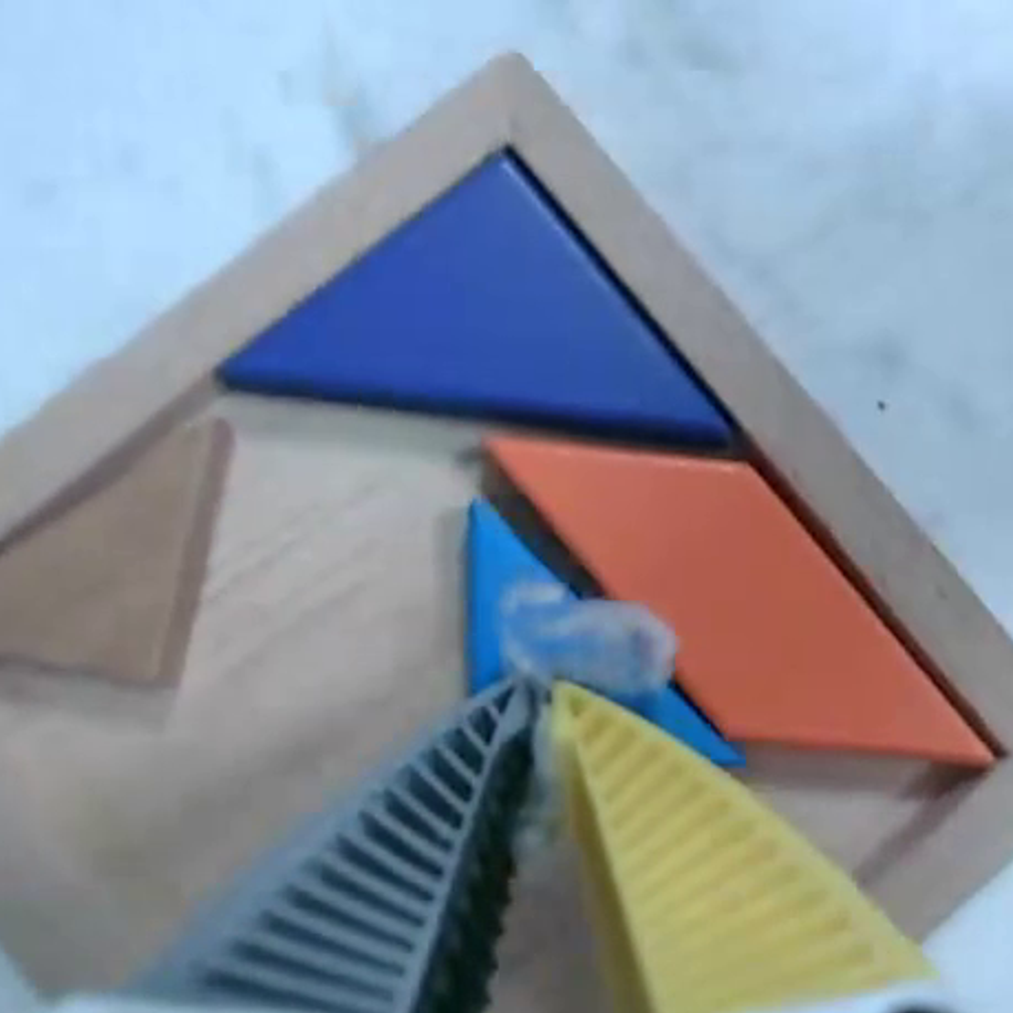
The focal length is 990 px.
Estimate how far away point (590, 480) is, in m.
0.128
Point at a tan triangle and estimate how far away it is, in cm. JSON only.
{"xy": [91, 594], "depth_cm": 12.8}
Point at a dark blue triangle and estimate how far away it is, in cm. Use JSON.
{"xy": [484, 314], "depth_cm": 13.0}
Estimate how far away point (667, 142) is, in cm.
14.3
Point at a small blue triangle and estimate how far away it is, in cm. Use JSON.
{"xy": [499, 561], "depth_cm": 12.9}
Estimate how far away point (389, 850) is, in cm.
9.5
